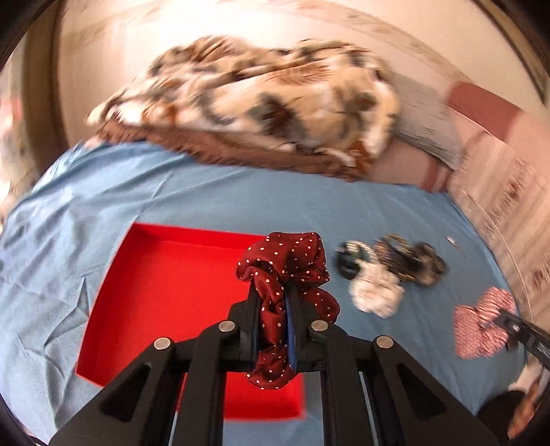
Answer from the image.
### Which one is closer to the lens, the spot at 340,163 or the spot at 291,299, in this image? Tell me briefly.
The spot at 291,299.

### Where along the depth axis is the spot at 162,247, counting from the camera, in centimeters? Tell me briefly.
Looks like 28.4 centimeters.

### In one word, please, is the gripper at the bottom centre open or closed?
Closed

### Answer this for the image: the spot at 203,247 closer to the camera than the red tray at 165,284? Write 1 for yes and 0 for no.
0

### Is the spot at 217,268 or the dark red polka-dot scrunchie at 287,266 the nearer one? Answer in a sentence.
The dark red polka-dot scrunchie at 287,266 is nearer the lens.

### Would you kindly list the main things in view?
Scrunchies, red tray, fluffy blanket, blue sheet, black grippers

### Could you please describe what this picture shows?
A black gripper holds a dark red polka-dot scrunchie over a bed with a blue sheet, where a red tray, more scrunchies and a fluffy patterned blanket can be seen.

